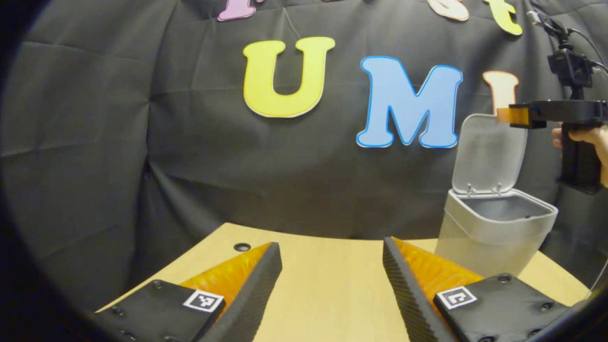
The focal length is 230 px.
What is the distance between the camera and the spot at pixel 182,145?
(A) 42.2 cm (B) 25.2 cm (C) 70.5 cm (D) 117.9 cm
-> (C)
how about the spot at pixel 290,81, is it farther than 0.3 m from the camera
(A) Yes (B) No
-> (A)
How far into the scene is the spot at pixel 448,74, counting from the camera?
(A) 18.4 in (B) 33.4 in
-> (A)
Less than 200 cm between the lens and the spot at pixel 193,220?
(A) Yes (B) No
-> (A)
